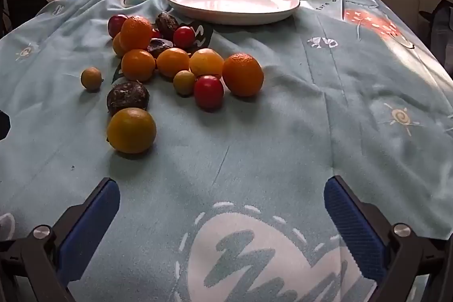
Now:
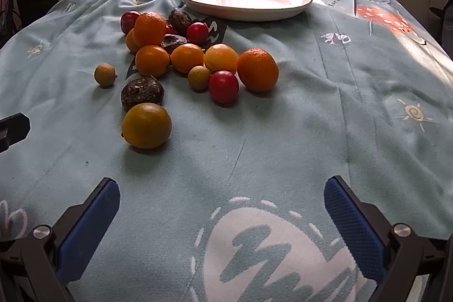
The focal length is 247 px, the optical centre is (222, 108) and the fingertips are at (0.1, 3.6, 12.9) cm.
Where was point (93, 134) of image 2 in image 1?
[80, 139]
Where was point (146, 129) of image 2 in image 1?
[131, 134]
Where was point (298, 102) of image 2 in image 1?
[283, 107]
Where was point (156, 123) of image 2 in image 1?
[141, 128]
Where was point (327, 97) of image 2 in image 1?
[313, 102]
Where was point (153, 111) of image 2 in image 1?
[138, 116]
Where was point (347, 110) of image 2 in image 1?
[333, 115]
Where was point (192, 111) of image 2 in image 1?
[177, 116]
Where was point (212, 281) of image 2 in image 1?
[197, 286]
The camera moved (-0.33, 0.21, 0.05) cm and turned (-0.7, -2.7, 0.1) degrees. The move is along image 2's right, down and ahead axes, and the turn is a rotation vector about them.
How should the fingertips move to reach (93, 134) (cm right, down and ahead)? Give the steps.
In image 1: (80, 139)
Lens distortion: too large to triangulate
Depth ≈ 21.0 cm
Right of the camera ≈ -12.2 cm
Down from the camera ≈ 2.4 cm
From the fingertips = (right, down, depth) - fingertips = (-12.2, 2.4, 21.0) - (0.1, 3.6, 12.9) = (-12.3, -1.2, 8.1) cm
Is that point where the fingertips would close? no
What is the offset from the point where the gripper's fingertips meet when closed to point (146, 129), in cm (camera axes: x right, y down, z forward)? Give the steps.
In image 1: (131, 134)
Lens distortion: small
Without the rotation = (131, 134) rotated by (0.7, 2.7, -0.1) degrees = (144, 131)
Shift in x = 144 - 146 = -2 px, too small to triangulate
Depth ≈ 18.3 cm
Right of the camera ≈ -5.9 cm
Down from the camera ≈ 1.6 cm
From the fingertips = (right, down, depth) - fingertips = (-5.9, 1.6, 18.3) - (0.1, 3.6, 12.9) = (-6.0, -2.0, 5.4) cm
Is that point where the fingertips would close? no
